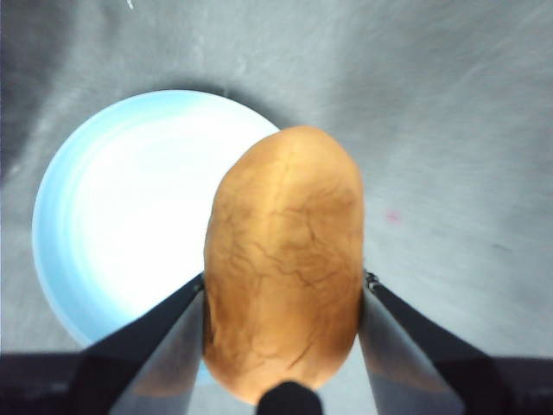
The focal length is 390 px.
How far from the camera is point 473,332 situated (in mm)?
316

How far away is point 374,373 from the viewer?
0.357ft

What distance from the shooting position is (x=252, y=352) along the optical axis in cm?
9.9

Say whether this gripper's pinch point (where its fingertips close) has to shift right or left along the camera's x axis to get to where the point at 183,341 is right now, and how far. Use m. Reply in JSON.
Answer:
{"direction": "left", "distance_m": 0.027}

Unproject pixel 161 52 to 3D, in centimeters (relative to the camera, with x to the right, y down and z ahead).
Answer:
(-9.0, -11.3, 28.7)

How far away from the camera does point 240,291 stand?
101 mm

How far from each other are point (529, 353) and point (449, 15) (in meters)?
0.278

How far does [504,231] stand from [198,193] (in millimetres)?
243

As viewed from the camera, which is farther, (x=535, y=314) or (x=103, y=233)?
(x=535, y=314)

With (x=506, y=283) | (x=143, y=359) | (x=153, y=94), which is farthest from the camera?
(x=506, y=283)

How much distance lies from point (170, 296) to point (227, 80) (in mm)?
219

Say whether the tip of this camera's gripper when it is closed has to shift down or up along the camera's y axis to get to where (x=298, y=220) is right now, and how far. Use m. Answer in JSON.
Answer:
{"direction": "up", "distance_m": 0.026}

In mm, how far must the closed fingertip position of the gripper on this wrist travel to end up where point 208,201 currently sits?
180

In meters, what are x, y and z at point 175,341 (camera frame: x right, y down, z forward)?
(-0.026, 0.033, 0.095)

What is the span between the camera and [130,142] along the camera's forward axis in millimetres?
279

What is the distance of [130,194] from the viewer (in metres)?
0.286

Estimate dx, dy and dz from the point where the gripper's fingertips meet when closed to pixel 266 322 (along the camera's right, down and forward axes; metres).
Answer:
(-0.005, 0.000, -0.025)

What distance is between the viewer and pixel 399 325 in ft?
0.308

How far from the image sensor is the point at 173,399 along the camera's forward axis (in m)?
0.096

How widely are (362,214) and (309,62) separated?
0.682 ft

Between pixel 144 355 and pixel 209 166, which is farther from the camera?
pixel 209 166

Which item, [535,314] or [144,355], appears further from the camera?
[535,314]

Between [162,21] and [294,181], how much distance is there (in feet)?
0.791

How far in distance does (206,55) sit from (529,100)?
0.252 meters

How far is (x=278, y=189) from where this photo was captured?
10.2 cm

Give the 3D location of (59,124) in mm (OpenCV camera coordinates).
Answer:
(-163, -59, 284)

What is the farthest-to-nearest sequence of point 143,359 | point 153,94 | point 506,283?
point 506,283, point 153,94, point 143,359
